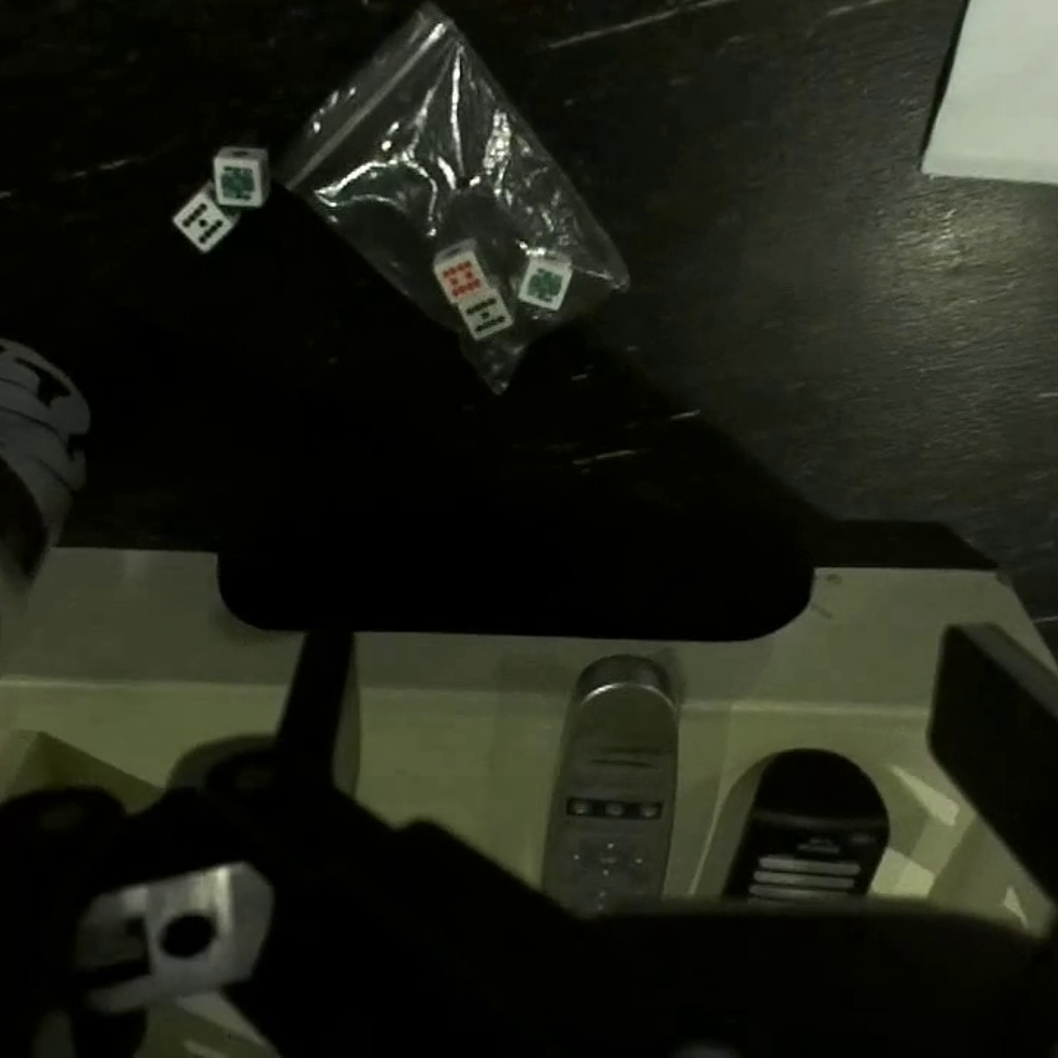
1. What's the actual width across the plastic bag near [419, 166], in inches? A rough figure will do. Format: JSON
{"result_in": 3}
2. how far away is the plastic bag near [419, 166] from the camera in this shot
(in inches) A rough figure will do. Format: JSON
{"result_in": 15}
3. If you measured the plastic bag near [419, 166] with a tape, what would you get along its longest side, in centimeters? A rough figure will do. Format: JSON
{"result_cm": 11}
